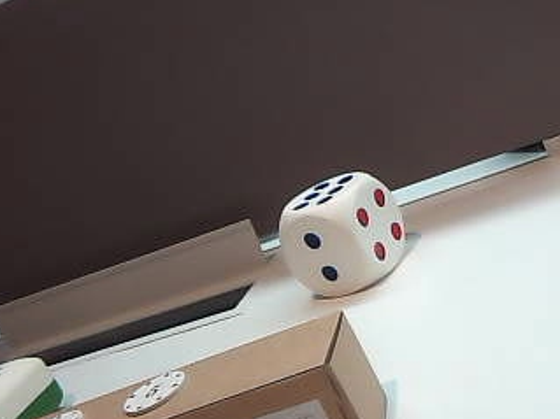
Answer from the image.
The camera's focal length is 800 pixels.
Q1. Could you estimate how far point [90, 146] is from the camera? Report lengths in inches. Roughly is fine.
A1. 35

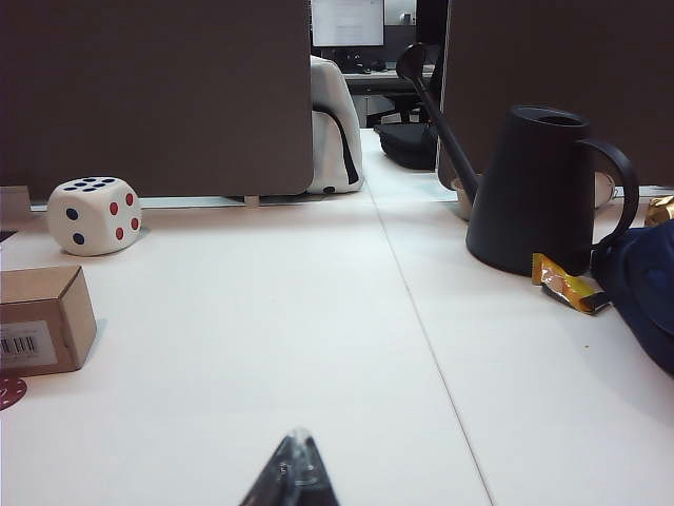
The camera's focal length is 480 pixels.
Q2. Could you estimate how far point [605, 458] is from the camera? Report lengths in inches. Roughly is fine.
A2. 12

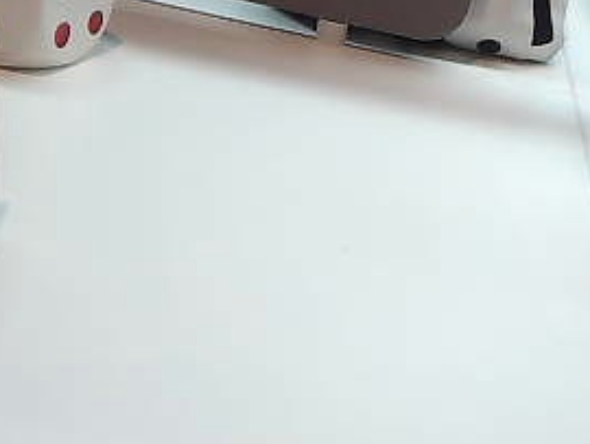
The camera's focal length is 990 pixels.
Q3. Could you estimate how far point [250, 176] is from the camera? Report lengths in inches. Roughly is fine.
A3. 22

